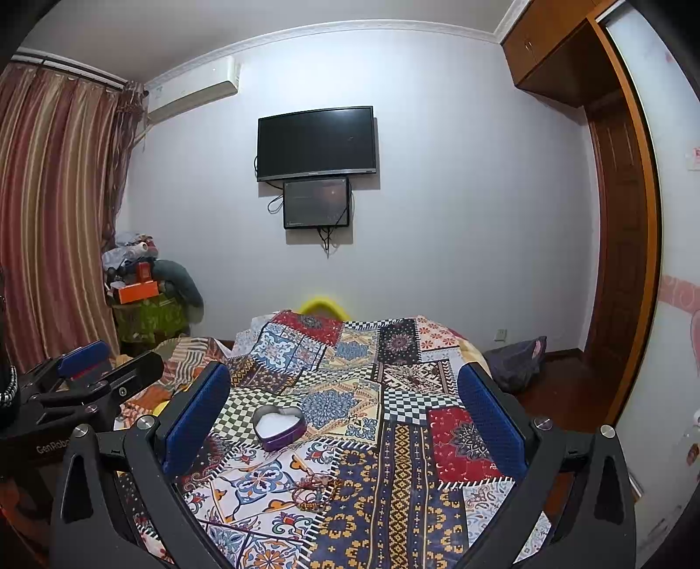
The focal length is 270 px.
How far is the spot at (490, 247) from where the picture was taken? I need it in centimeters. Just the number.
151.1
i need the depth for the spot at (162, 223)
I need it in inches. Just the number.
68.1
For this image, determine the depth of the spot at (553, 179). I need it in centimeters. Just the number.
133.5
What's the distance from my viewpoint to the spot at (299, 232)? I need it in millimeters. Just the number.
1637
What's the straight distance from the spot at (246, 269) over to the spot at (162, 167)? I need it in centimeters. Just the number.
115.1
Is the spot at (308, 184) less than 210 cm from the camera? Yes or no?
yes
